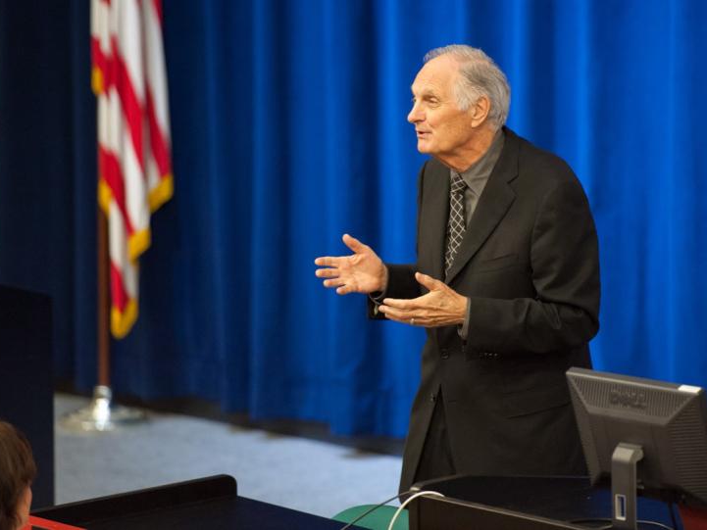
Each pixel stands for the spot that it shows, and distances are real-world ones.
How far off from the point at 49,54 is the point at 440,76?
24.6 ft

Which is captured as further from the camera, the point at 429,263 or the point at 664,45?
the point at 664,45

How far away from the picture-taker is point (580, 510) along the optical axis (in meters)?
4.10

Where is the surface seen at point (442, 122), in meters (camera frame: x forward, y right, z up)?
(5.34, 0.20, 0.32)

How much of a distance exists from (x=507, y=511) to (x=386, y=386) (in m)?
6.74

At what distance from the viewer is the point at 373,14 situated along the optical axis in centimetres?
1013

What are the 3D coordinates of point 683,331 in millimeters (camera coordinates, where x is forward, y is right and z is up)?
(8446, 1164, -235)

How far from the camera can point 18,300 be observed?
7177 millimetres

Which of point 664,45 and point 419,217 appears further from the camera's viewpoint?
point 664,45

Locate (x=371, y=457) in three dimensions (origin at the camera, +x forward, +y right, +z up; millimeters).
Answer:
(10227, 75, -825)

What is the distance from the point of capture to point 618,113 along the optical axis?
8710mm

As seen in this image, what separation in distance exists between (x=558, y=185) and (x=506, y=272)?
0.75 feet

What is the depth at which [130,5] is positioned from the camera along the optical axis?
11.1 m

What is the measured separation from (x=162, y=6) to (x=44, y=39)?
1.31 m

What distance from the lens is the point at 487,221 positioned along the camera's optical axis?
5.32 metres

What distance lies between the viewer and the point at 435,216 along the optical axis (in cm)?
561

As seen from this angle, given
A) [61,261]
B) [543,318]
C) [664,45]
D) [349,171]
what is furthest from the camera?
[61,261]

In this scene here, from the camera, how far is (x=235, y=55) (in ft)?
36.4

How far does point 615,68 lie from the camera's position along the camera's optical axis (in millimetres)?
8695

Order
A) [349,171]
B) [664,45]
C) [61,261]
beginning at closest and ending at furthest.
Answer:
[664,45] < [349,171] < [61,261]

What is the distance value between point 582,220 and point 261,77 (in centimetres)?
569

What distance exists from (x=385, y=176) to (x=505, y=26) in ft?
3.55

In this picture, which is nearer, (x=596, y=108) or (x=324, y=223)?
(x=596, y=108)
